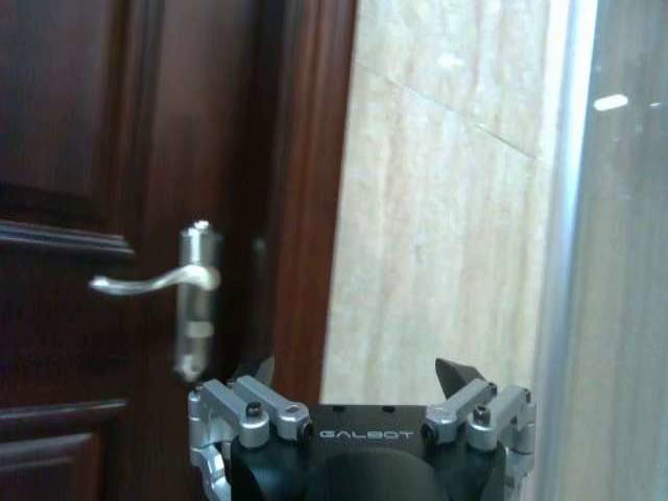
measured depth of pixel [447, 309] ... 0.514 meters
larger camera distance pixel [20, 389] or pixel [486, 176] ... pixel [486, 176]
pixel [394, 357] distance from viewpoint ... 0.468 meters
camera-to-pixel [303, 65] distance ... 0.421 meters
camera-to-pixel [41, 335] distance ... 0.356 meters
